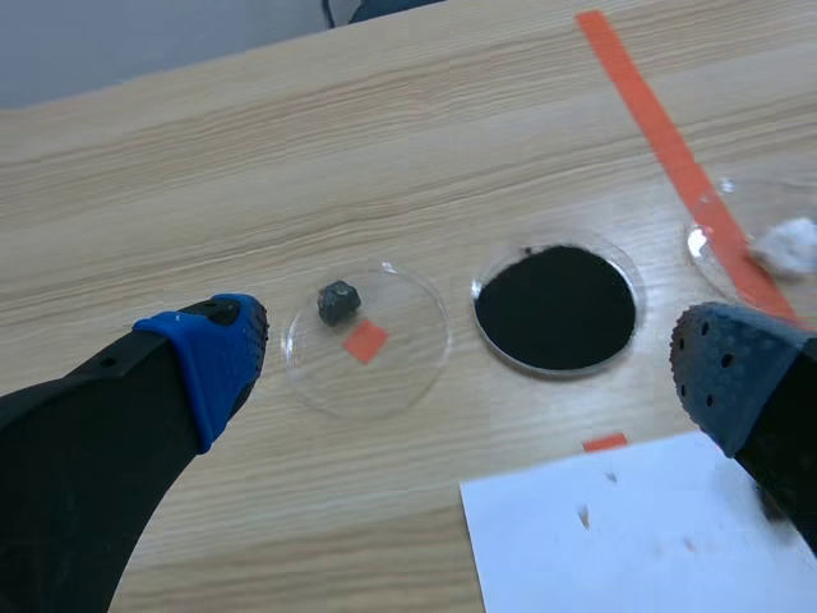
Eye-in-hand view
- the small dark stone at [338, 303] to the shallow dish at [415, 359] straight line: 5.3 cm
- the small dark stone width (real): 2.6 cm
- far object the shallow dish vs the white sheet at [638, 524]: the shallow dish
